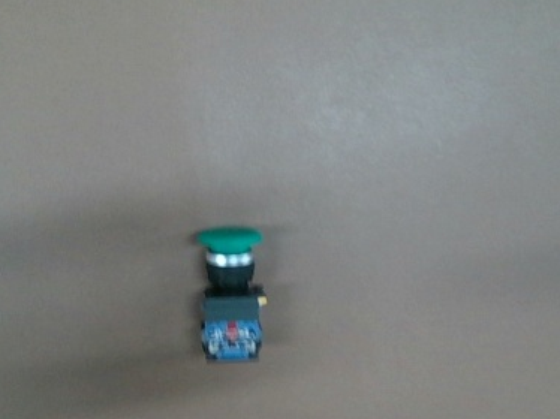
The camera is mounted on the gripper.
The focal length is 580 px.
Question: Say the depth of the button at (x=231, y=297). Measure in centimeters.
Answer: From where the picture was taken, the button at (x=231, y=297) is about 34.8 centimetres away.

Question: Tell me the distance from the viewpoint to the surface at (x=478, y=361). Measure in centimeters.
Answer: The surface at (x=478, y=361) lies at roughly 38.2 centimetres from the camera.

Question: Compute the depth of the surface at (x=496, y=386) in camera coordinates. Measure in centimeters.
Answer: In camera coordinates, the surface at (x=496, y=386) has a depth of 38.4 centimetres.

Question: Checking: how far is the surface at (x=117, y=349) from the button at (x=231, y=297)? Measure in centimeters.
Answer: The real-world distance between the surface at (x=117, y=349) and the button at (x=231, y=297) is approximately 8.7 centimetres.

